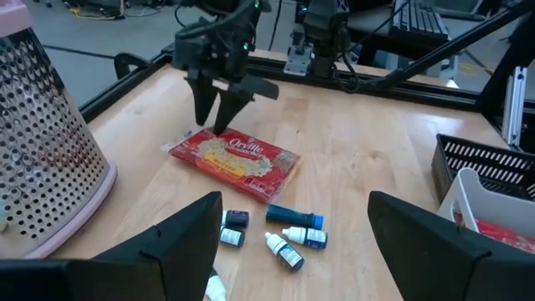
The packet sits 273 millimetres from the gripper's fingertips.
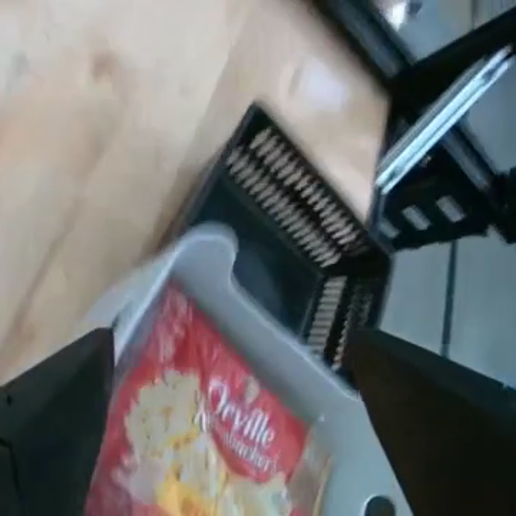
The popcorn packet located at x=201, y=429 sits 119 millimetres from the gripper's fingertips.
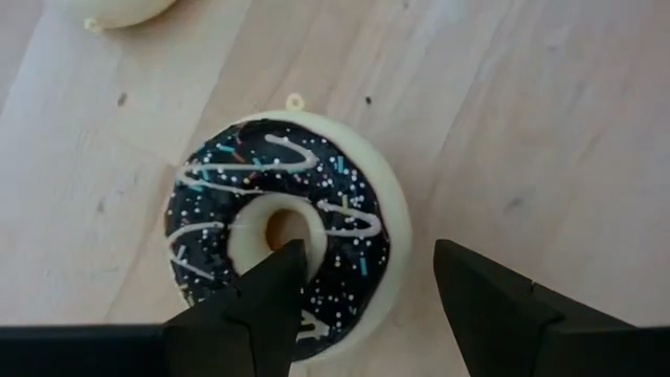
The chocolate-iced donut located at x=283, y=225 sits 30 millimetres from the gripper's fingertips.
